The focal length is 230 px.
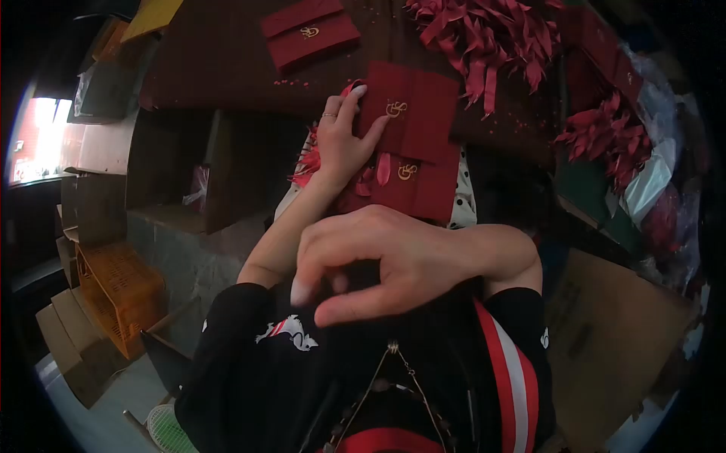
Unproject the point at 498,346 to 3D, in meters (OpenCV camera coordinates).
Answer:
(0.132, 0.116, 0.176)

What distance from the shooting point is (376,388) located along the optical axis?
154 millimetres

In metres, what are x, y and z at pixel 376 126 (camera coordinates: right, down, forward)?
(0.020, -0.145, 0.313)

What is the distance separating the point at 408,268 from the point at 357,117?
26.6cm

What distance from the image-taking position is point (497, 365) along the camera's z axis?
160mm

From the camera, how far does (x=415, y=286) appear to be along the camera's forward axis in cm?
14.5

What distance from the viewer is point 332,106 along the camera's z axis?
0.294 metres

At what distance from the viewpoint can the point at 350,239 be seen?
5.60 inches

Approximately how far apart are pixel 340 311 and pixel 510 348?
0.558 ft

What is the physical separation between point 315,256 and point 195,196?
23.88 inches

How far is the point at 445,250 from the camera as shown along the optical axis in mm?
153

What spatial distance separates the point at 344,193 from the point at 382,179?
6.4 centimetres

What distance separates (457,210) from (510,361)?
0.287 meters

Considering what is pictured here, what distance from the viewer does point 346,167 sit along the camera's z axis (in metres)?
0.330

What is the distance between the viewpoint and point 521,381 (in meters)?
0.138

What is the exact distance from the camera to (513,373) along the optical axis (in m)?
0.147

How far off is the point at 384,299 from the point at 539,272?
0.269 meters

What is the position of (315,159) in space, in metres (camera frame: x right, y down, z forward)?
(-0.086, -0.124, 0.402)
